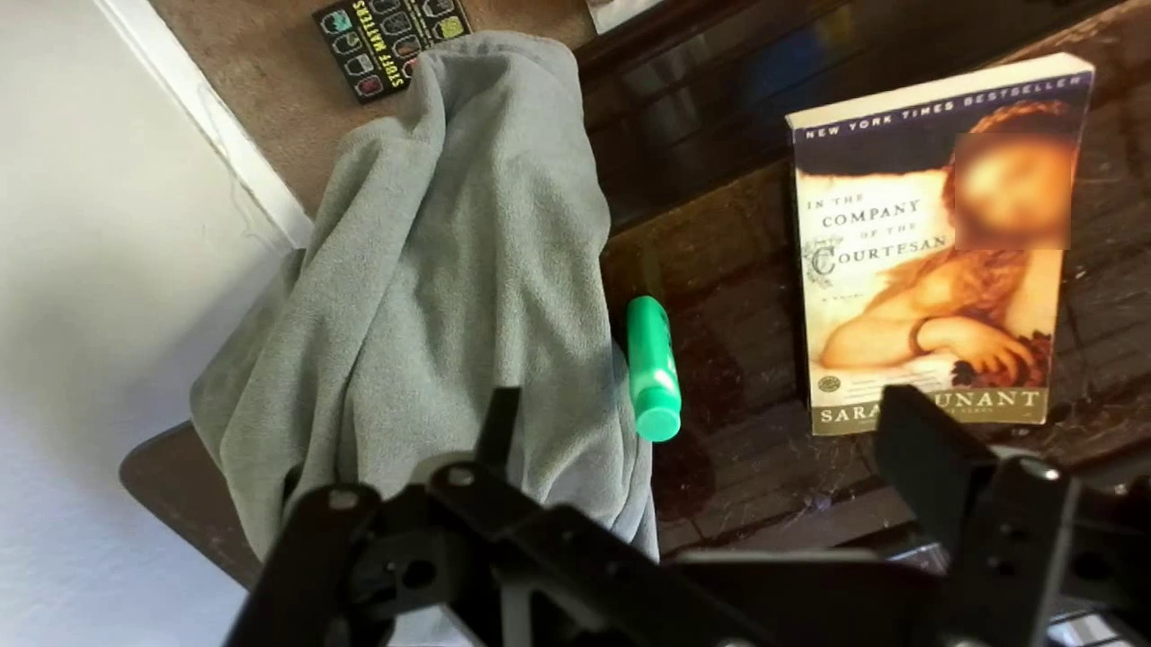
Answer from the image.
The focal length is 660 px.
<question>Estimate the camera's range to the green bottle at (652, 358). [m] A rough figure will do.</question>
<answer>0.34</answer>
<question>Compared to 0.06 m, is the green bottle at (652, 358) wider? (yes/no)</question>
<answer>No</answer>
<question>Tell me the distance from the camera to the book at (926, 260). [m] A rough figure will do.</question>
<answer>0.35</answer>
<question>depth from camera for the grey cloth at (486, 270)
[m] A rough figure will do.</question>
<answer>0.38</answer>
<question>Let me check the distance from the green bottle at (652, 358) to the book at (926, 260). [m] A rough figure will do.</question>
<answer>0.15</answer>
